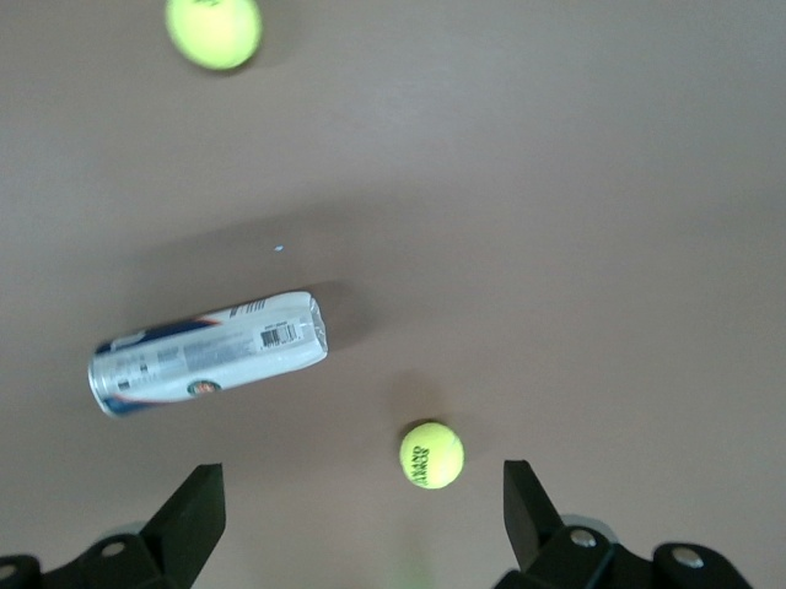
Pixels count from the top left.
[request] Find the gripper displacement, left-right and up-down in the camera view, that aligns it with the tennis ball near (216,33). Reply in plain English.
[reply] Just 5.0in left and 9.5in up.
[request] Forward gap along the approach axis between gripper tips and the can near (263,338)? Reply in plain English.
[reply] Looks like 10.5in.
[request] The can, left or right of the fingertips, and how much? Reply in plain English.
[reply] 4.2in left or so.
